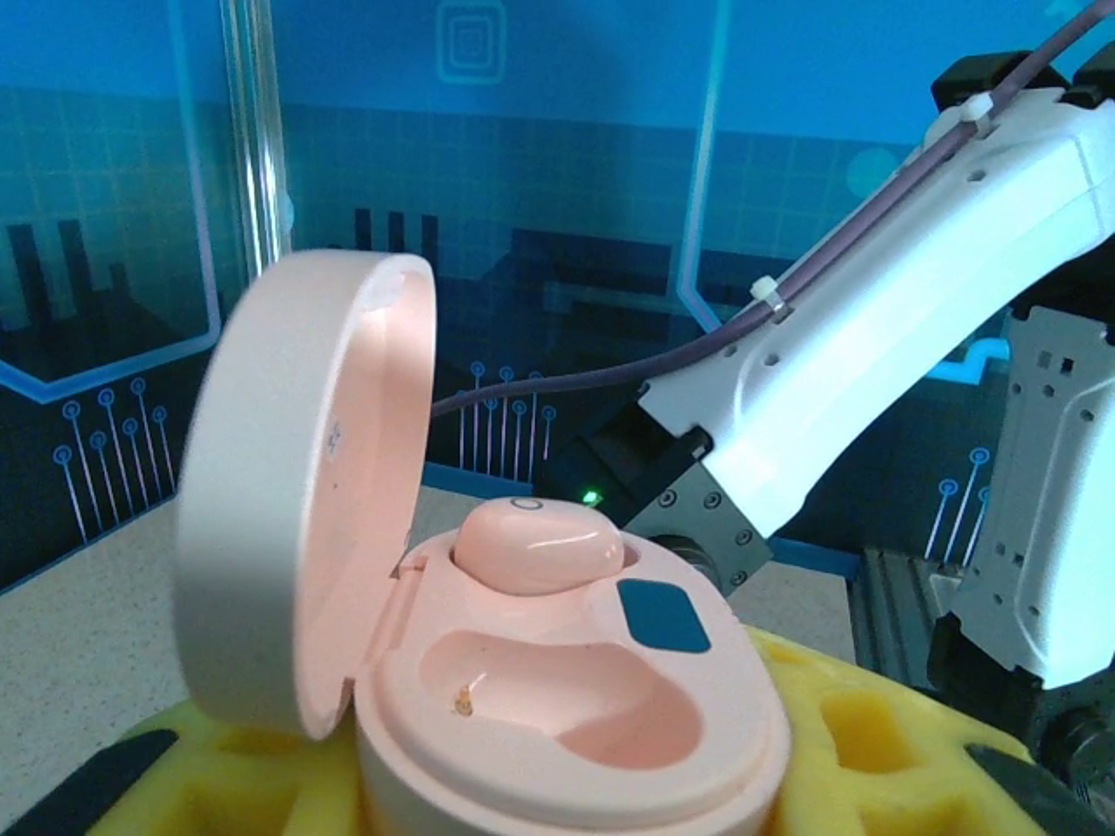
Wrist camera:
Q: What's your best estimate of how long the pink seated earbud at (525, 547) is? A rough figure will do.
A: 23 mm.
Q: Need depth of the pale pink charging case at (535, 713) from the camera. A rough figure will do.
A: 70 mm.
